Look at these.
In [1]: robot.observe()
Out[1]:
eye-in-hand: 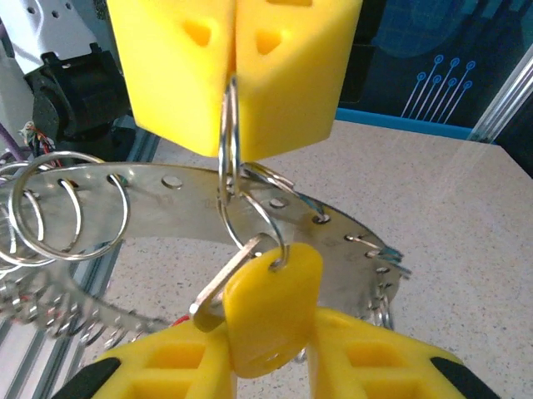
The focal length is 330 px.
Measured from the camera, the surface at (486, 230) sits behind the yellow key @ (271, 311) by 41.9 centimeters.
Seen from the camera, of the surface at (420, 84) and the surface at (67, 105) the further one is the surface at (420, 84).
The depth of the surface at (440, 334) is 34.6 centimeters.
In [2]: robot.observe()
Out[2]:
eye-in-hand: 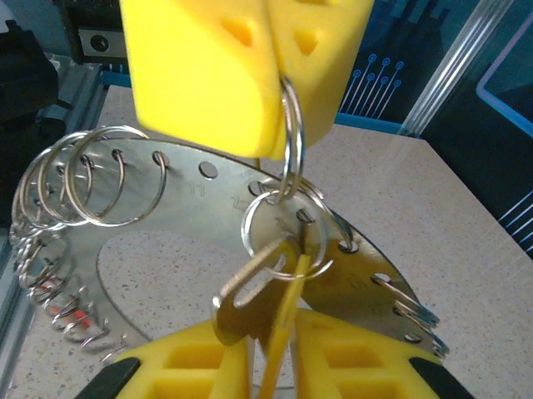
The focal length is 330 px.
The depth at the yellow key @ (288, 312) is 7.4 centimeters.
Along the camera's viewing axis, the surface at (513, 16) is 63.6 centimeters out.
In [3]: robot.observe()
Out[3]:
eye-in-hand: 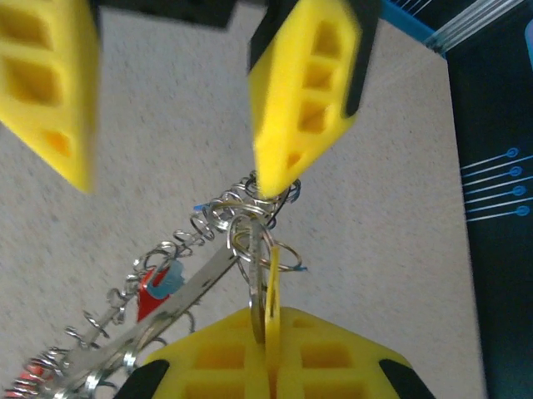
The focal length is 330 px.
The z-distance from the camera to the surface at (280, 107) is 9.9 centimeters.
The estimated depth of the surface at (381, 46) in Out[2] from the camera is 69.4 centimeters.
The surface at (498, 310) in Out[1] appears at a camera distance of 38.4 centimeters.
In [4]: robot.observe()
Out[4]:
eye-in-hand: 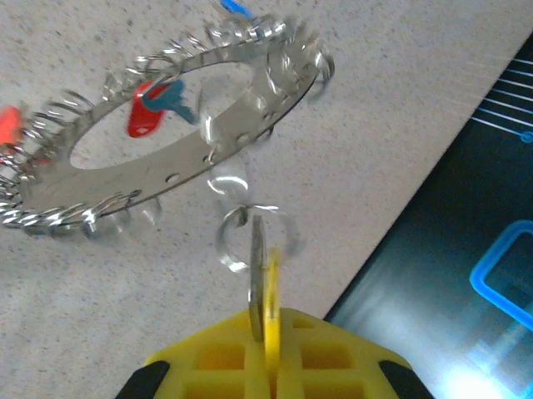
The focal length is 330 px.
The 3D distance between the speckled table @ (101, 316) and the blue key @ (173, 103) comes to 23.4 centimeters.
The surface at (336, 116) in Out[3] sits 10.5 centimeters from the camera.
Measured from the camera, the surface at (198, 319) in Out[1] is 7.0 centimeters away.
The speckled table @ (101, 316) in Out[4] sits 33.6 centimeters from the camera.
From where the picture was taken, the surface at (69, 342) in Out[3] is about 27.7 centimeters away.
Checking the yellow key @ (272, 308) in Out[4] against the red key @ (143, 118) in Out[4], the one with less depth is the yellow key.
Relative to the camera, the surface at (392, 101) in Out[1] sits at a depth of 72.7 centimeters.
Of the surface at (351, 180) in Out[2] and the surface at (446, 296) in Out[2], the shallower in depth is the surface at (446, 296) in Out[2].
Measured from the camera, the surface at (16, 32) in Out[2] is 28.8 centimeters away.
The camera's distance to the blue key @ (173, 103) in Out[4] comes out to 25.7 centimeters.
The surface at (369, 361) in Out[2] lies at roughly 6.9 centimeters from the camera.
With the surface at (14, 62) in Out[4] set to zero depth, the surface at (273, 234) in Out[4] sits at 22.1 centimeters.
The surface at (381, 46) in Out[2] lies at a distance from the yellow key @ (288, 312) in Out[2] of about 75.7 centimeters.
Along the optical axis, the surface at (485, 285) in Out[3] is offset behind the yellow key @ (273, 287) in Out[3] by 50.0 centimeters.
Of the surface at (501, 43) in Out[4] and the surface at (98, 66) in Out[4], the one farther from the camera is the surface at (501, 43) in Out[4].
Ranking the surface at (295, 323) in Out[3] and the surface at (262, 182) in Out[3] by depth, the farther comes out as the surface at (262, 182) in Out[3].
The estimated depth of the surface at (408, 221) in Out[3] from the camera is 53.0 centimeters.
